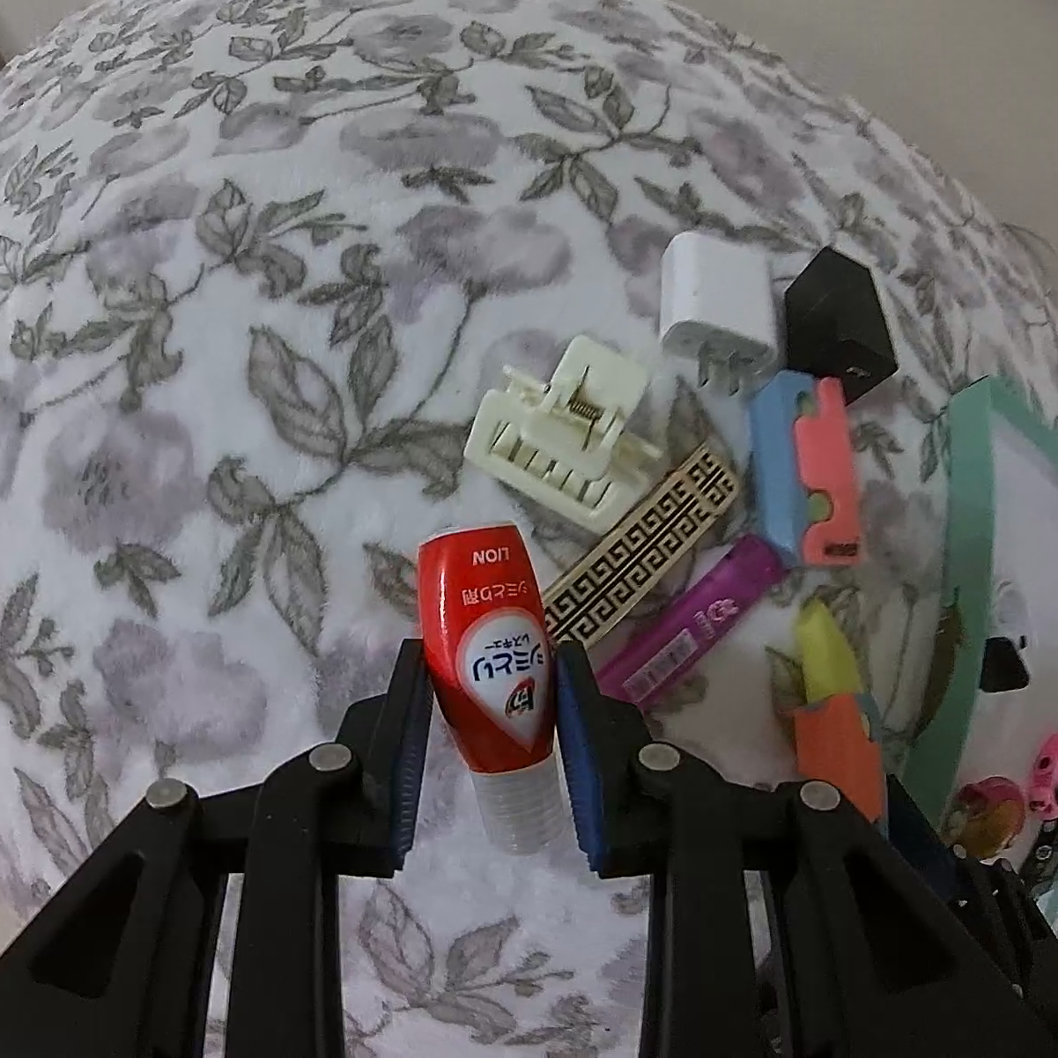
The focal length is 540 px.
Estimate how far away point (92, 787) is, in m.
0.134
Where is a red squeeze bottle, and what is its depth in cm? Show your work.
Pixel: (481, 602)
Edges: (438, 701), (550, 681)
Apparent size = √((550 − 438)² + (701 − 681)²) = 114 px
Real size ≈ 2.3 cm
Depth = focal length × real size / apparent size = 540 × 2.3 / 114 = 10.9 cm
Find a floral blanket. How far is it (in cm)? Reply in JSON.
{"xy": [138, 383], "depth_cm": 16.4}
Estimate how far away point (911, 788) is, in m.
0.146
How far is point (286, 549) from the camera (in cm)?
15.7
